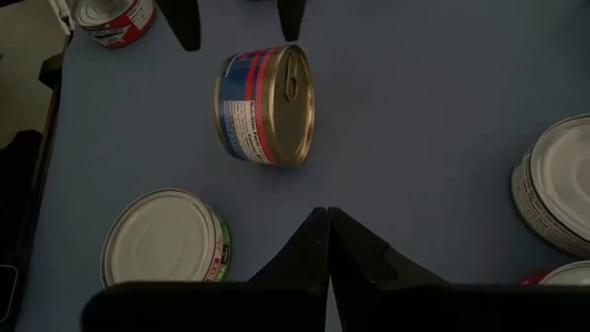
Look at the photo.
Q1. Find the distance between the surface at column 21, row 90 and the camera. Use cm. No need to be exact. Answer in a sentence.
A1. From the lens, the surface at column 21, row 90 is about 35cm away.

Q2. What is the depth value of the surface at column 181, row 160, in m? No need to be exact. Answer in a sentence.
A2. The distance between the lens and the surface at column 181, row 160 is 0.27m.

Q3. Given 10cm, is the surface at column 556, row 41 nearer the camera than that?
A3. no

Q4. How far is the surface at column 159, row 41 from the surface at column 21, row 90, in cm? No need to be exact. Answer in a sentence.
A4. The surface at column 159, row 41 and the surface at column 21, row 90 sit about 18cm from each other.

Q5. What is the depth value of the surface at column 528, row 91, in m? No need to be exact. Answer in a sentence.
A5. The surface at column 528, row 91 has a depth from the camera of 0.23m.

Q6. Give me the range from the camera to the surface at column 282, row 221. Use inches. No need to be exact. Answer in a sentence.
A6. The distance from the camera to the surface at column 282, row 221 is 9in.

